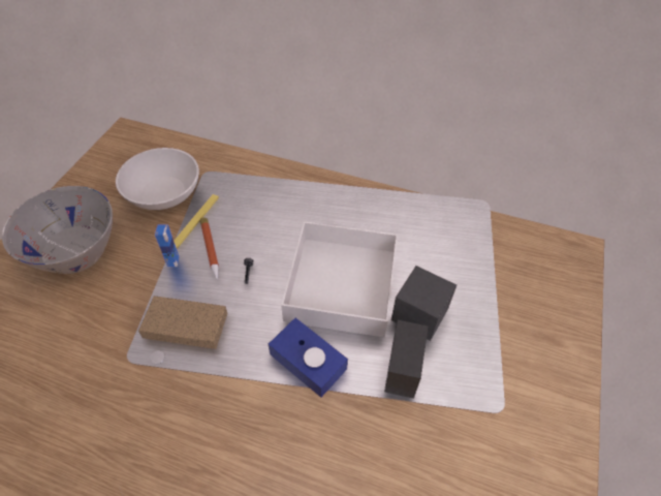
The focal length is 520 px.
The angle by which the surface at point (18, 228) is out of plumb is 22°.
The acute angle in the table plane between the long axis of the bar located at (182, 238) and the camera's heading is 23°.
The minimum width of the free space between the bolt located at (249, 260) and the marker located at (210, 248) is 4 centimetres.
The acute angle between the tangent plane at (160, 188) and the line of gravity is 90°.
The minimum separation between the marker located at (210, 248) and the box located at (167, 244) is 4 centimetres.
